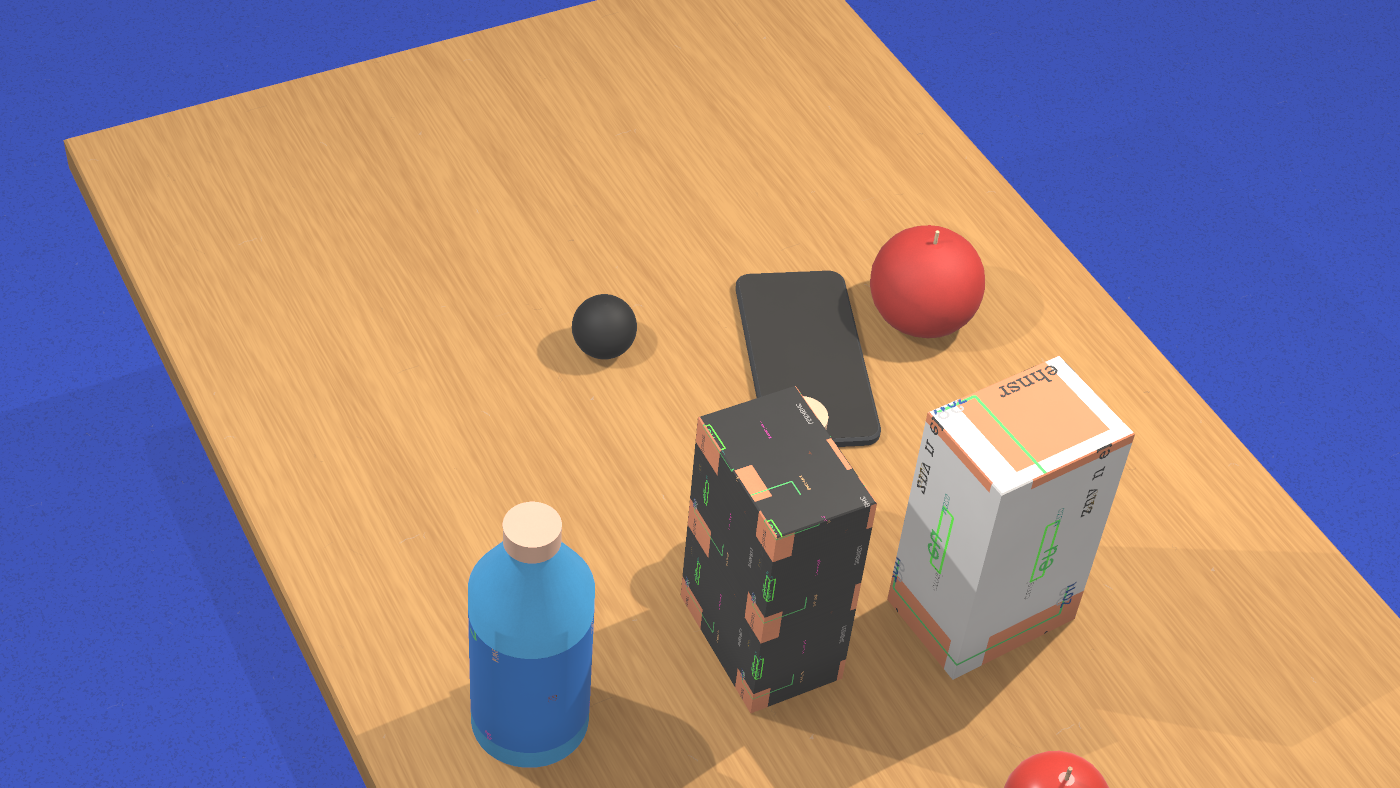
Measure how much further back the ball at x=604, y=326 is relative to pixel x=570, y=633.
264 mm
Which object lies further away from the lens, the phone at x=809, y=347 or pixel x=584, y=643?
the phone at x=809, y=347
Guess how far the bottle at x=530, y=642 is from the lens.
1087 mm
